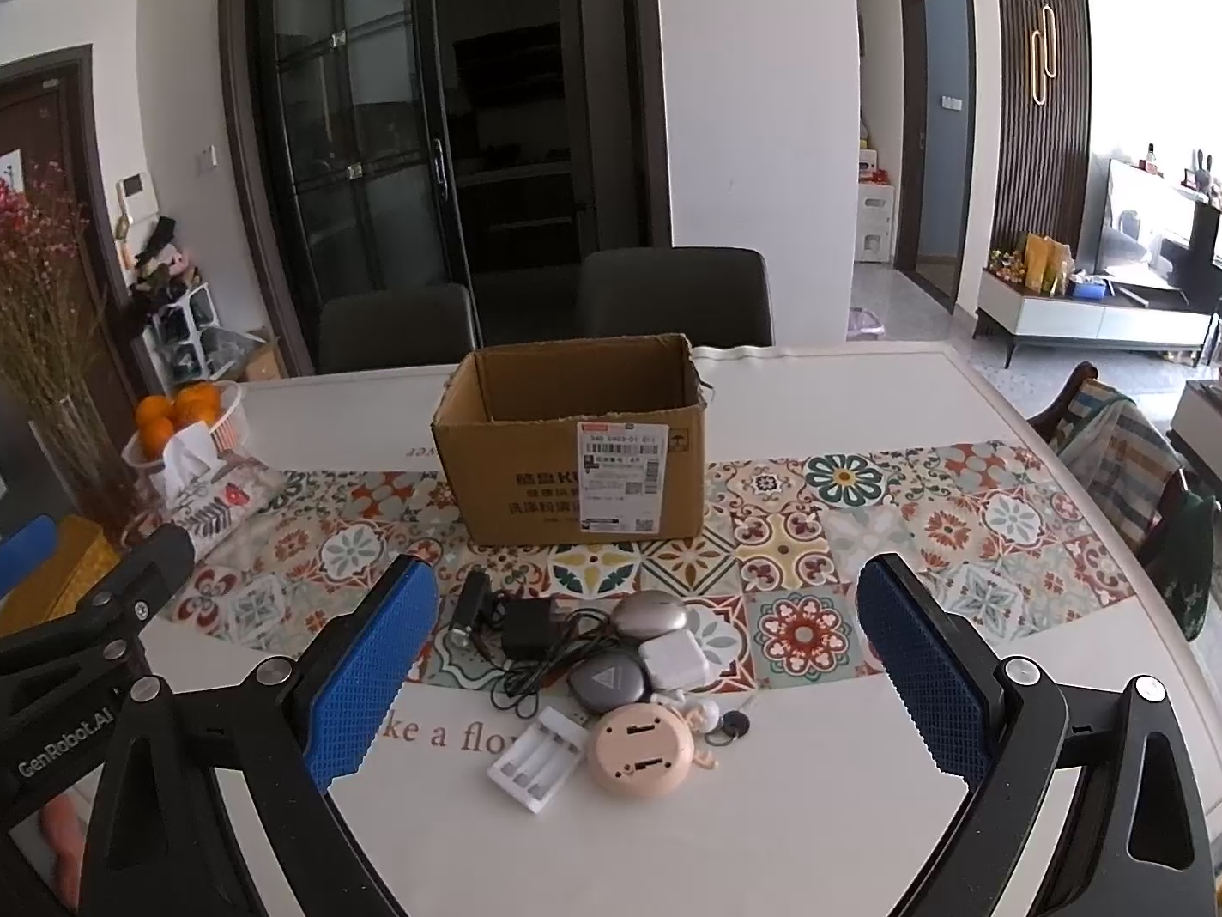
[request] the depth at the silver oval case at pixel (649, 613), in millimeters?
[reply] 407
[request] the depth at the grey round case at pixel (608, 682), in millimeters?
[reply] 352
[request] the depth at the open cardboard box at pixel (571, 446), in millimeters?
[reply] 441
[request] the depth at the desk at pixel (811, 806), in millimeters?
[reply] 275
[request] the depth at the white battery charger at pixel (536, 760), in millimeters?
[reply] 316
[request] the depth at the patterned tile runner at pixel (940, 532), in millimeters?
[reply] 480
